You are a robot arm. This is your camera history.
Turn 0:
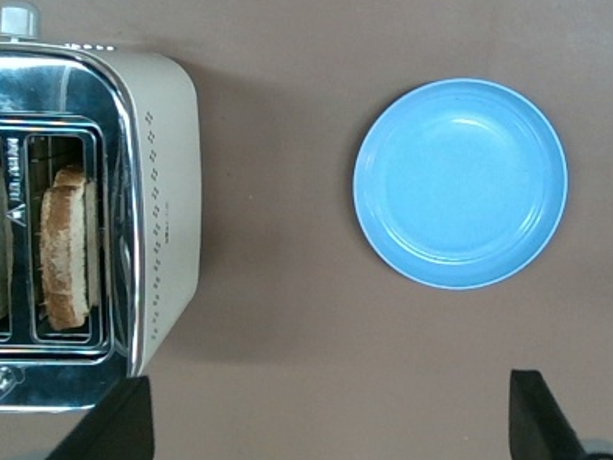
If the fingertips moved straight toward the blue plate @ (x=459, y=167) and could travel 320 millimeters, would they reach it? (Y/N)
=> N.
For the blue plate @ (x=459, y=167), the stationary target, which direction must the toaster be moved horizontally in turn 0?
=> Right.
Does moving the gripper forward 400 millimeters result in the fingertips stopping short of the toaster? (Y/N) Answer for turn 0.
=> N.
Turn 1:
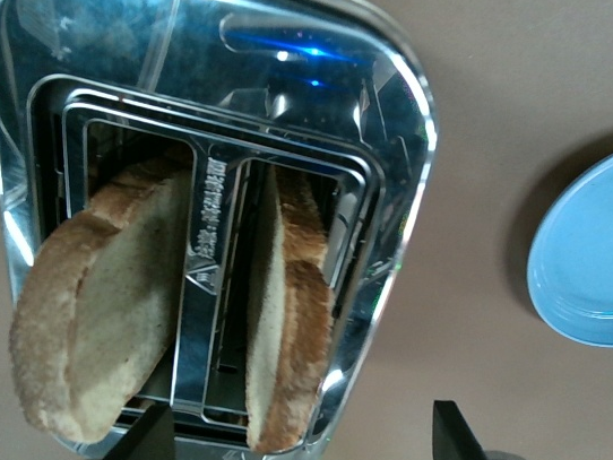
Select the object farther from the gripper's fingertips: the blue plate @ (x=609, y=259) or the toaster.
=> The blue plate.
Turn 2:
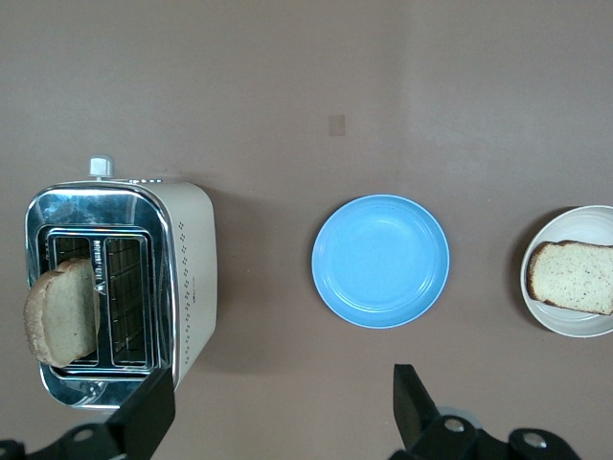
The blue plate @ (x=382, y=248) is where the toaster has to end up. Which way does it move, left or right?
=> Right.
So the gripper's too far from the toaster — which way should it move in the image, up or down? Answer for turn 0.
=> Up.
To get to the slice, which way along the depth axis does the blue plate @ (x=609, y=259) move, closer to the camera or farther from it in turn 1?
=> Closer.
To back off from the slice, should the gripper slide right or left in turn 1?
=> Right.
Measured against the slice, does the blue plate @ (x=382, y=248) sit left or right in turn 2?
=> Right.
